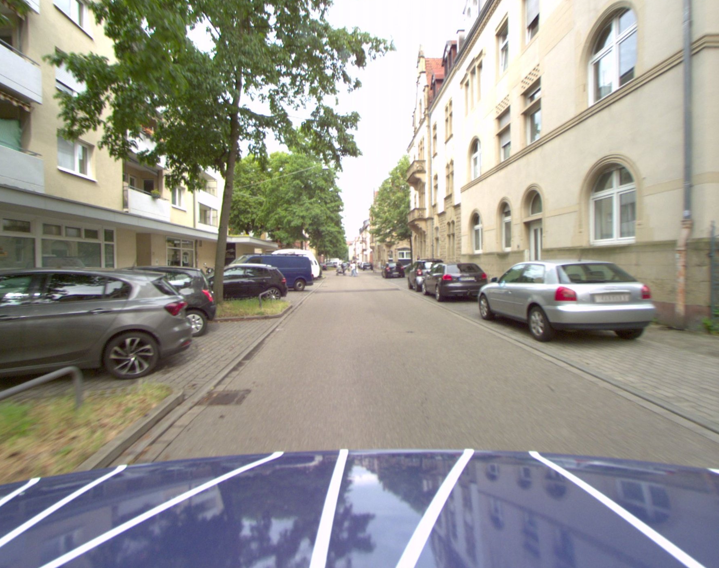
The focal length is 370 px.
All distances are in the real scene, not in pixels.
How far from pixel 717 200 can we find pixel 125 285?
9932mm

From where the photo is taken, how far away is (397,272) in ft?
103

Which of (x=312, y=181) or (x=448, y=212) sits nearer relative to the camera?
(x=448, y=212)

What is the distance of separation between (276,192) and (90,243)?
21.0m

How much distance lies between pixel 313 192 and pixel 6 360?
96.6 feet

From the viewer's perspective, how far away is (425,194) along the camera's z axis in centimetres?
2902

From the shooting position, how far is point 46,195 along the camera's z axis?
11.5 meters

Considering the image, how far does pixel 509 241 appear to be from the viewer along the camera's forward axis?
52.0 ft

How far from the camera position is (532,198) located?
1336 centimetres

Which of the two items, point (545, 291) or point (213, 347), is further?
point (213, 347)

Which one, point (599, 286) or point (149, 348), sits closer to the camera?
point (149, 348)

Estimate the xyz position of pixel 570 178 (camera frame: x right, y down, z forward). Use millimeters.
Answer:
(6099, -3084, 10842)

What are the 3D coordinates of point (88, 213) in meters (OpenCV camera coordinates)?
(-8.77, -2.30, 11.52)

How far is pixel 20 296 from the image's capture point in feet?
14.3

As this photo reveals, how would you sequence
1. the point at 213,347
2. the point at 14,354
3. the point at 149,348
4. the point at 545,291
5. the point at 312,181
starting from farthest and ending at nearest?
the point at 312,181 → the point at 213,347 → the point at 545,291 → the point at 149,348 → the point at 14,354

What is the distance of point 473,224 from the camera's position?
19.3 metres

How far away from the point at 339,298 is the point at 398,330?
801 cm

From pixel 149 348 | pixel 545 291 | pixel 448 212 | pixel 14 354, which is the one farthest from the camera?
pixel 448 212

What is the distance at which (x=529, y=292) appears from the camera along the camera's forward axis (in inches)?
275

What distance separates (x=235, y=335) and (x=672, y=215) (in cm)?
953

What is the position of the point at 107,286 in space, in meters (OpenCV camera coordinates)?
(-3.40, 0.03, 4.87)

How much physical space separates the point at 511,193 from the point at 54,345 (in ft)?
48.0

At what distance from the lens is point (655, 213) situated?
315 inches
